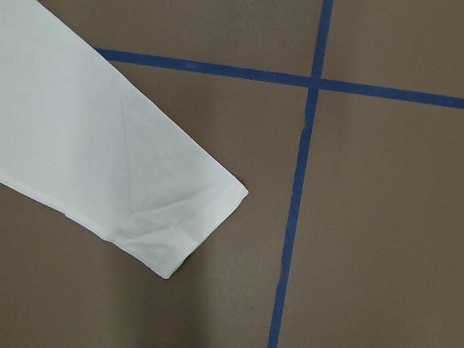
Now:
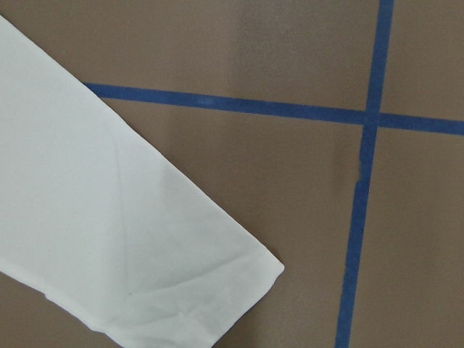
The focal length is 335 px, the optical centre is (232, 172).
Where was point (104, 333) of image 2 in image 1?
[112, 242]
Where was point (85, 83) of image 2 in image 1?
[95, 48]
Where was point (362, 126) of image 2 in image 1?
[307, 88]
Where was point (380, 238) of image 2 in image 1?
[317, 171]
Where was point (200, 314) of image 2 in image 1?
[186, 226]
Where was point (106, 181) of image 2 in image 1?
[114, 126]
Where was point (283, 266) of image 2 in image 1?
[247, 191]
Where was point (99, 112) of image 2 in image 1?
[107, 71]
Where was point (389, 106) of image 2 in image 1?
[328, 74]
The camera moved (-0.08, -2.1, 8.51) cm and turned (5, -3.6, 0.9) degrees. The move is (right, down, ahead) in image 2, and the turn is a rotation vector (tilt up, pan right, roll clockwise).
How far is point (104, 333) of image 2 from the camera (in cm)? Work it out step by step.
Same point in image 1: (112, 242)
Lens distortion: small
Corrected for the turn = (112, 242) rotated by (-5, 3.6, -0.9) degrees = (134, 273)
Shift in y = 273 − 333 = -60 px
Pixels from centre = 273 − 172 = 101 px
Depth = (focal length × move down − pixels from centre × move ahead) / shift = (335 × (-2.1) − 101 × 8.51) / (-60) = (-703.5 − 859.51) / (-60) = -1563.01 / (-60) = 26.1 cm
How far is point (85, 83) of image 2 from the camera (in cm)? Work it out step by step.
Same point in image 1: (95, 48)
Lens distortion: small
Corrected for the turn = (95, 48) rotated by (-5, 3.6, -0.9) degrees = (121, 85)
Shift in x = 121 − 85 = 36 px
Pixels from centre = 121 − 232 = -111 px
Depth = (focal length × move right − pixels from centre × move ahead) / shift = (335 × (-0.08) − (-111) × 8.51) / 36 = (-26.8 − (-944.61)) / 36 = 917.81 / 36 = 25.5 cm
